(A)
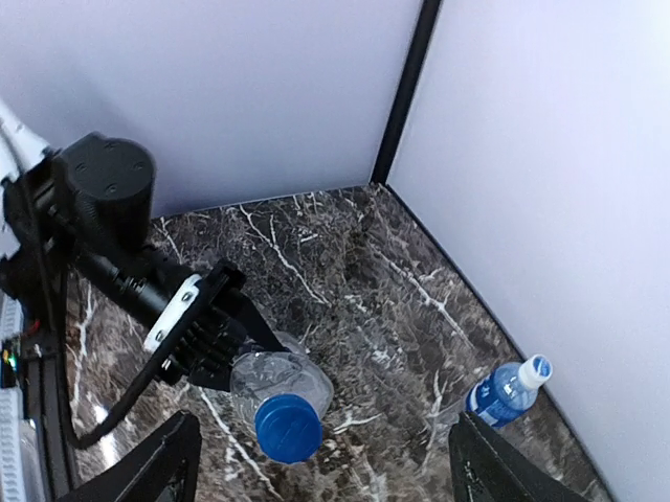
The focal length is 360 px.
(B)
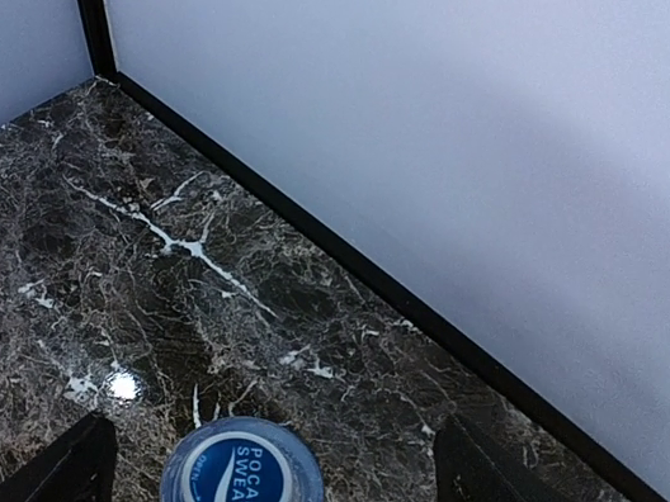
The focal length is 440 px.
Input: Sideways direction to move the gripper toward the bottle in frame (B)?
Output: left
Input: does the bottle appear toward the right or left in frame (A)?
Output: right
